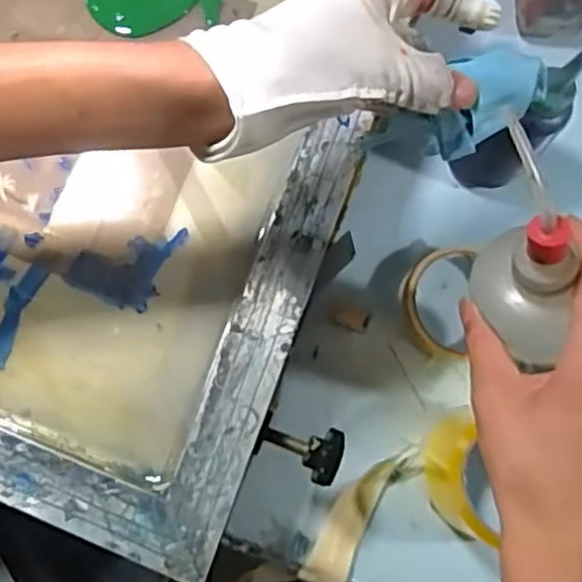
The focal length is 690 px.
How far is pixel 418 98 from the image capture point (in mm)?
330

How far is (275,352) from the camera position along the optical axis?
43.2cm

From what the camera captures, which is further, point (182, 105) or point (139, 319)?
point (139, 319)

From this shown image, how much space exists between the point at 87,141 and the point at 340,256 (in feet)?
0.779

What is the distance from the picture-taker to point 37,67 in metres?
0.293

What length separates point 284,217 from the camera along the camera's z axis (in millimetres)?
447

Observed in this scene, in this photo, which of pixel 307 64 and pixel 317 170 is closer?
pixel 307 64

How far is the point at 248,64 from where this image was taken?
0.302 meters

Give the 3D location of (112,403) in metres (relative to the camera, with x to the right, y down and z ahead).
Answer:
(-0.117, 0.073, 0.444)

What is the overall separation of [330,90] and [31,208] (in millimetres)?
248

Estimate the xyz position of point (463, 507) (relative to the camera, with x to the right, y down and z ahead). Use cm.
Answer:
(11.4, 14.6, 51.1)

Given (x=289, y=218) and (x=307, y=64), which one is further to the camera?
(x=289, y=218)

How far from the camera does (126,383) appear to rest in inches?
17.59

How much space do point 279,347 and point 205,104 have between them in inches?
6.94

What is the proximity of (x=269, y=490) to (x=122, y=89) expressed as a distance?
0.345 meters

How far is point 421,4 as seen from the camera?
1.227ft

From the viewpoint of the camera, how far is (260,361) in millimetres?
429

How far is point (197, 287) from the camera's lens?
0.456m

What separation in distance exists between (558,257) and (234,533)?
310 mm

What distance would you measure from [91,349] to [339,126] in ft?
0.721

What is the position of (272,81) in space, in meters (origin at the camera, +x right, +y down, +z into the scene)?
(-0.009, -0.092, 0.301)
